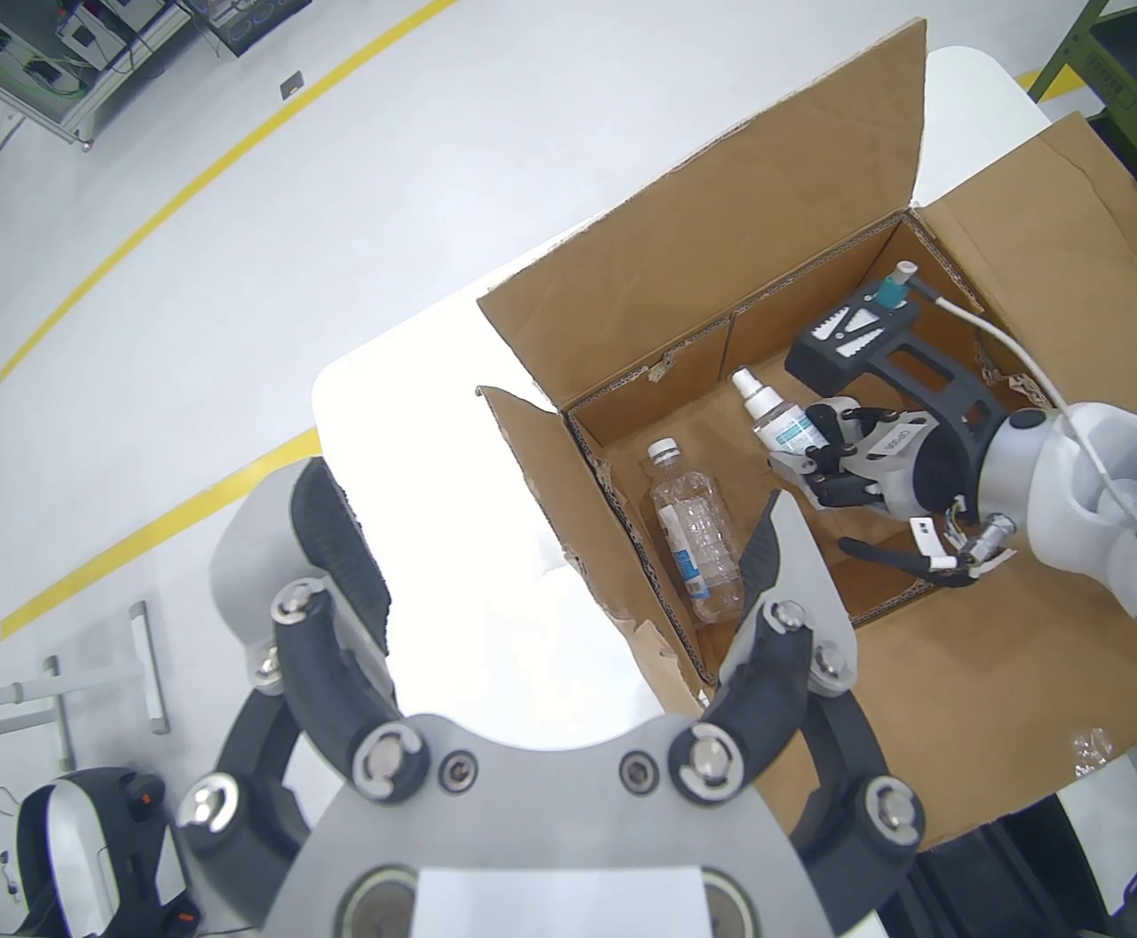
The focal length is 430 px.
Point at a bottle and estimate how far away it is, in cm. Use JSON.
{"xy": [688, 503], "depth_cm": 41.8}
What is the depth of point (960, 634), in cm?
24.5
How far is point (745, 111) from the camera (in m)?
1.13
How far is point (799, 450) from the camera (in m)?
0.35
